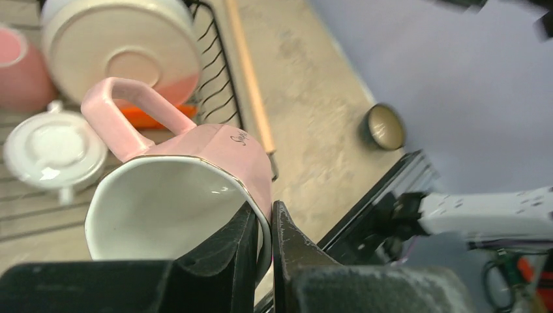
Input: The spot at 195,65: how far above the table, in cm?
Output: 12.1
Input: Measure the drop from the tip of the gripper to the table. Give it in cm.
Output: 38.3
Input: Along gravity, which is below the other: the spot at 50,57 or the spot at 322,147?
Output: spot at 322,147
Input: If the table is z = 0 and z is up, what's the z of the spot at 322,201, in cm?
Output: 0.0
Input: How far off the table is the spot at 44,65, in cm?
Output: 10.4
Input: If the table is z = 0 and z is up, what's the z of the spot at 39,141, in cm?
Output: 8.4
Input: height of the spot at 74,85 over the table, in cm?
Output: 8.5
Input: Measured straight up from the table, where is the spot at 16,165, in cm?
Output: 7.9
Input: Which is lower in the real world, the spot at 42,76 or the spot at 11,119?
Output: spot at 11,119
